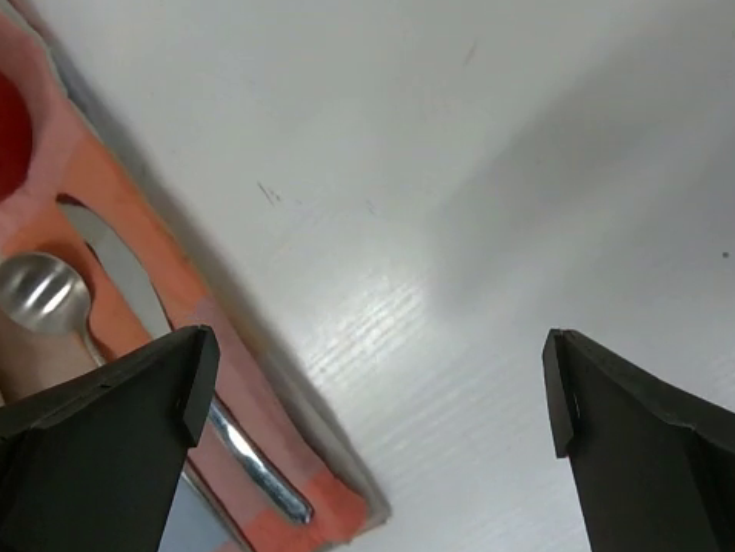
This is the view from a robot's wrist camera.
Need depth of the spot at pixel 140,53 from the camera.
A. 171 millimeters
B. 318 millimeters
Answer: B
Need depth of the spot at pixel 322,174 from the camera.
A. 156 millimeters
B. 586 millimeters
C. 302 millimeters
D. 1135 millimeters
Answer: C
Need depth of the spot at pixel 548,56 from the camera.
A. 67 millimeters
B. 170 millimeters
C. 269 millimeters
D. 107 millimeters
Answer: C
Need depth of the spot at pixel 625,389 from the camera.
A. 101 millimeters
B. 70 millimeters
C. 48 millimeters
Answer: A
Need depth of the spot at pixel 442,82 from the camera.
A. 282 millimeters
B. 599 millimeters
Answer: A
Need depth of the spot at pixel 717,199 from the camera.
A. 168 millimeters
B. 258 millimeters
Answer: B
